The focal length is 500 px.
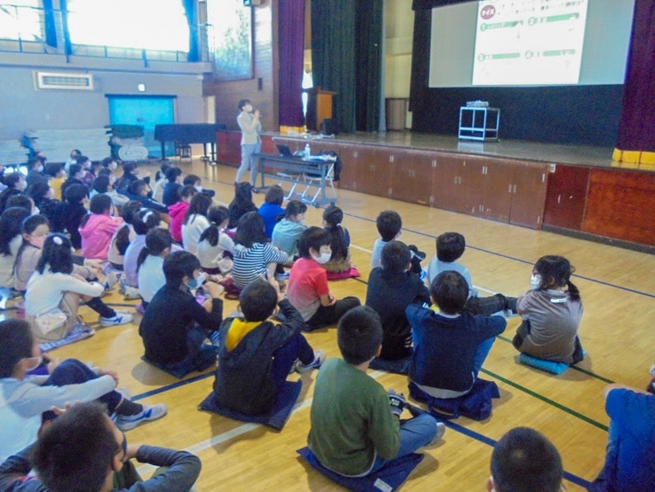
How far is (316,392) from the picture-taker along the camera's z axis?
1.92m

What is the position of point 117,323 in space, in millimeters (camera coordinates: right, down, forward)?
(-1456, 539, 3494)

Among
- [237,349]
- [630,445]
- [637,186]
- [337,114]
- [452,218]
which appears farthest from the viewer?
[337,114]

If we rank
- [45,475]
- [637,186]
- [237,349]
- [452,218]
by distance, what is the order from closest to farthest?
[45,475] → [237,349] → [637,186] → [452,218]

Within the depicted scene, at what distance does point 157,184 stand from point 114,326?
11.5ft

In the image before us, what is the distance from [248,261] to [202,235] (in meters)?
0.58

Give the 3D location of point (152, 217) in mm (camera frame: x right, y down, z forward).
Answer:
(-1317, -217, 3791)

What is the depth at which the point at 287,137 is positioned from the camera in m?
9.91

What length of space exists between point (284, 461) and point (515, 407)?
124 cm

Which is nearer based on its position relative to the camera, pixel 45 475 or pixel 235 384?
pixel 45 475

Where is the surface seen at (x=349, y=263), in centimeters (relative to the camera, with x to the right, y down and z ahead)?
(20, 16, 457)

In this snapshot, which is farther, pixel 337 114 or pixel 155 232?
pixel 337 114

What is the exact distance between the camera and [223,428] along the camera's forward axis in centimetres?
238

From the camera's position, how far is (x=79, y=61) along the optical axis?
37.7ft

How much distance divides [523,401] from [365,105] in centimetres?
1118

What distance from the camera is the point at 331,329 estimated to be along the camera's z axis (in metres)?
3.47

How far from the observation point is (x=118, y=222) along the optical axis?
14.5 ft

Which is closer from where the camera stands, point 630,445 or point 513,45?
point 630,445

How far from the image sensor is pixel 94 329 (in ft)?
11.2

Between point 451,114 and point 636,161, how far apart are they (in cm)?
622

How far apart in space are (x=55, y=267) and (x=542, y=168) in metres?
5.36

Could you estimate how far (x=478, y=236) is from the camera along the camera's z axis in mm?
5918

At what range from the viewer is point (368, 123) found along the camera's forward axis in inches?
508
